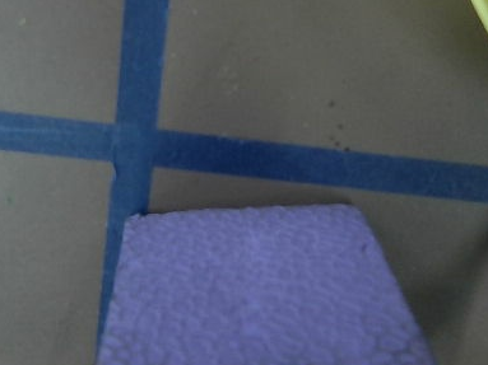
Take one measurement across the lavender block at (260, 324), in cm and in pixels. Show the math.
True size ≈ 6.2 cm
Edges: (106, 324), (416, 324)
Size in pixels = 416 - 106 = 310 px
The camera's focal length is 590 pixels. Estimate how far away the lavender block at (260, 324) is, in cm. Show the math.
Distance from the camera = focal length × true size / size in pixels = 590 × 6.2 / 310 = 11.8 cm
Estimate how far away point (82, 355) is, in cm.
17.5
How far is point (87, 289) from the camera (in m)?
0.17
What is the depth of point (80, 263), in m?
0.16
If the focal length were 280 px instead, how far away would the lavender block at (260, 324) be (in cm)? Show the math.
Distance from the camera = focal length × true size / size in pixels = 280 × 6.2 / 310 = 5.6 cm
